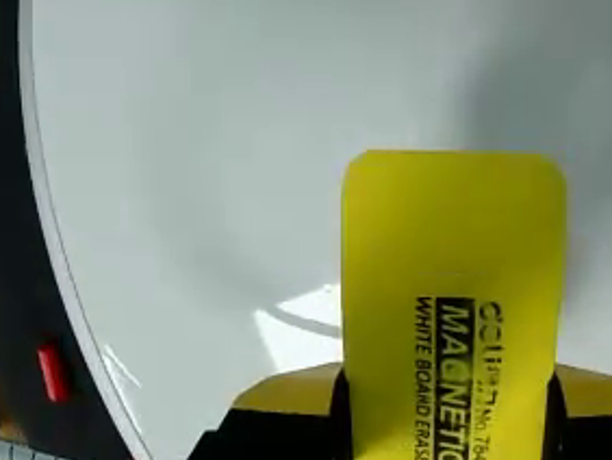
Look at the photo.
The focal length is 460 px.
d_depth(point x=105, y=46, the whiteboard seen at x=287, y=33): 0.039 m
d_depth(point x=281, y=40, point x=508, y=257): 0.121 m
d_depth(point x=291, y=116, the eraser seen at x=456, y=317): 0.120 m
point x=398, y=96 vs point x=400, y=419 closest: point x=400, y=419
point x=289, y=205 depth (from camera): 0.213 m
estimated 3D distance, the whiteboard seen at x=287, y=33 to the eraser seen at x=456, y=317: 0.166 m
